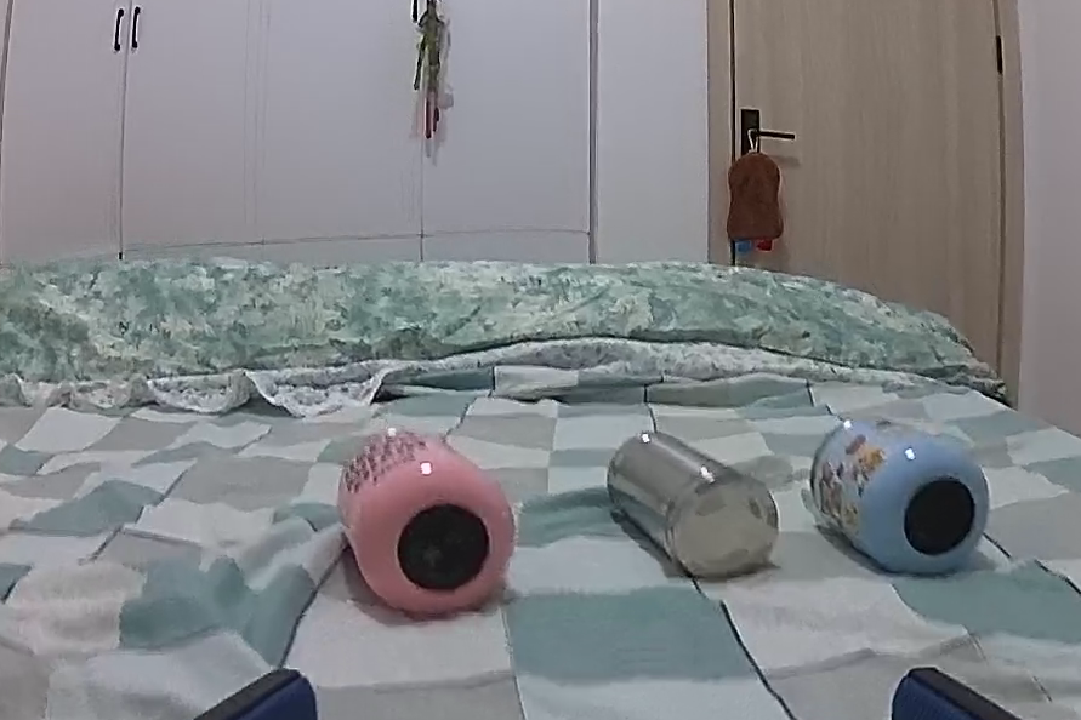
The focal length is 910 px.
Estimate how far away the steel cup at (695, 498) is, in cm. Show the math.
Real span ≈ 6.3 cm
Opposite edges: (667, 556), (714, 459)
Apparent span = √((714 - 667)² + (556 - 459)²) = 108 px
Depth = focal length · real span / apparent span = 910 · 6.3 / 108 = 53.1 cm
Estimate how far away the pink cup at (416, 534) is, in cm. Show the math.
Real span ≈ 8.1 cm
Opposite edges: (373, 593), (470, 462)
Apparent span = √((470 - 373)² + (593 - 462)²) = 163 px
Depth = focal length · real span / apparent span = 910 · 8.1 / 163 = 45.2 cm
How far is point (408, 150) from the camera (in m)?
2.22
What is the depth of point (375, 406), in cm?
100.5
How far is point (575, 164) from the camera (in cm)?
226.5
